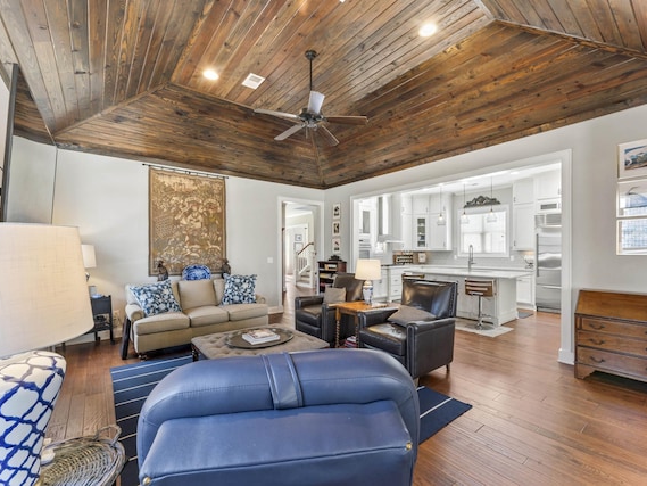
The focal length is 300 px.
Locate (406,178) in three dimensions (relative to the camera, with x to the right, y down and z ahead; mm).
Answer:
(1481, -1152, 5389)

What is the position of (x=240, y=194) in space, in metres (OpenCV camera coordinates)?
(-1.59, -0.94, 5.86)

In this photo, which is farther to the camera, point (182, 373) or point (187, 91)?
point (187, 91)

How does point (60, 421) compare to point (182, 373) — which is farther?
point (60, 421)

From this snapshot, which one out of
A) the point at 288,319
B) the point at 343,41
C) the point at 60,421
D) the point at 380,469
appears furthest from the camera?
the point at 288,319

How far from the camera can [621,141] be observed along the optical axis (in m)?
3.14

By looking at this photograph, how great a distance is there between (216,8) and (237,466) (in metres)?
3.10

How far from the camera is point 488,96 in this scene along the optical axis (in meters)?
3.62

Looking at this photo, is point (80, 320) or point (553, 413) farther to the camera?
point (553, 413)

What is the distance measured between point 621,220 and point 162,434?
430cm

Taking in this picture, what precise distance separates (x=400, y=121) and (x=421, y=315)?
9.49 ft

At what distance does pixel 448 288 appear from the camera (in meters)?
3.33

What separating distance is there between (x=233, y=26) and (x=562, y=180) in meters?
3.90

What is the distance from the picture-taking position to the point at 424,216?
8.35 meters

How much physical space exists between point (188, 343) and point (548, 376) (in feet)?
13.6

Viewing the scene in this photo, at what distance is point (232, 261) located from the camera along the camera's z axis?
5.75 m

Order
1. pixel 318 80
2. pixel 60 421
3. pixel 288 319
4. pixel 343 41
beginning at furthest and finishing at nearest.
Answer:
pixel 288 319 → pixel 318 80 → pixel 343 41 → pixel 60 421

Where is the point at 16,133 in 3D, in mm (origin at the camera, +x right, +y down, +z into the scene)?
(-1704, -606, 1721)

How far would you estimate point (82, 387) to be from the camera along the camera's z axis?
2.94 metres

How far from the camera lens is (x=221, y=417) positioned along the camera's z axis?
84 cm

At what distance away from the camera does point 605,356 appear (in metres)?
2.91

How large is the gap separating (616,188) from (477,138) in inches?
67.3

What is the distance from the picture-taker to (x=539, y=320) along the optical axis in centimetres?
541
